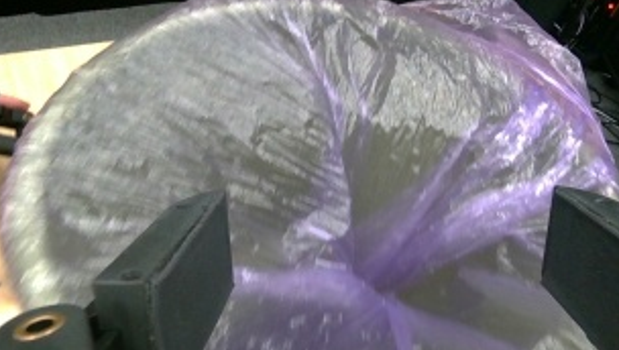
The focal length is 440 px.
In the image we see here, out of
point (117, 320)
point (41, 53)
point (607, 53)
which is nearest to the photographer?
point (117, 320)

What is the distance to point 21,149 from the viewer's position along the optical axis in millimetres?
157

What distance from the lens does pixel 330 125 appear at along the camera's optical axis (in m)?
0.19

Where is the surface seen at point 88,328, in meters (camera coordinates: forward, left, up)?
(0.062, 0.030, -0.021)

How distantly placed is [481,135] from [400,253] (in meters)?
0.06

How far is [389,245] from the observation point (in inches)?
7.09

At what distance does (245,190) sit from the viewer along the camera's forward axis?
0.18 meters

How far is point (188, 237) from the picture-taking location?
79 mm

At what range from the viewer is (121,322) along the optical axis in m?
0.07

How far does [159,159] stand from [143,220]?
27mm

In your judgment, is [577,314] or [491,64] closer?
[577,314]

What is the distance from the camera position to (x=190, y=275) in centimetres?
7.8

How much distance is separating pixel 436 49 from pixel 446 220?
80 mm

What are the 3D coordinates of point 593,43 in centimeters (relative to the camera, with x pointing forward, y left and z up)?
(174.8, -118.9, 55.1)

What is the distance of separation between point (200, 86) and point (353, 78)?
6.5 cm

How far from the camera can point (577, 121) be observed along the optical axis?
0.610ft

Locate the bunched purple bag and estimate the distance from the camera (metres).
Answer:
(398,261), 0.180 metres
